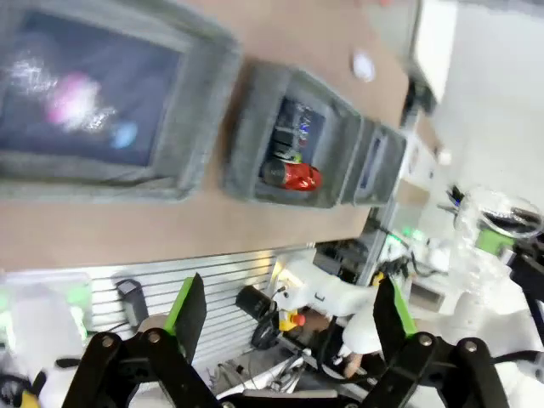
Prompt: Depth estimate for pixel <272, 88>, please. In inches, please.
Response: Depth: 16.6 in.

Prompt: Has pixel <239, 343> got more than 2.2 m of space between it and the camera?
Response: No.

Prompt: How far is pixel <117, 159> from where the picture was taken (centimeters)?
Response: 34.9 cm.

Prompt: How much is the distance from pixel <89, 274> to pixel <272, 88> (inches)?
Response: Just about 18.4 in.

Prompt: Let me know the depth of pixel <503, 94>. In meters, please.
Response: Pixel <503, 94> sits about 2.622 m away.

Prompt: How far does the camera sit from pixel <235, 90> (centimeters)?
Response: It's roughly 45.3 cm from the lens.

